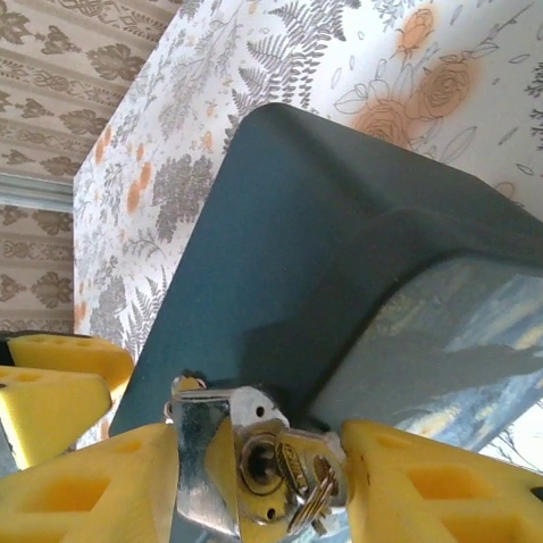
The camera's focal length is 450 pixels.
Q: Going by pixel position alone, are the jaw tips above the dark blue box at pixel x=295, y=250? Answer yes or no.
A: no
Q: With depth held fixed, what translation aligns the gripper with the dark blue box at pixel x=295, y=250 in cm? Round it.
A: right by 1, up by 3
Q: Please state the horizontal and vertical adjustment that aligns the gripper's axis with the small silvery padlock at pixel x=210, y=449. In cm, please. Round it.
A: left by 1, down by 0
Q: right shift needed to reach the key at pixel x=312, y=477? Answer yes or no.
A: yes
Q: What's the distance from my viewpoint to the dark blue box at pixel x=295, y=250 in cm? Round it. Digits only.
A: 10
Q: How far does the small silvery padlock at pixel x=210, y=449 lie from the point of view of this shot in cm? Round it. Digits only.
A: 10
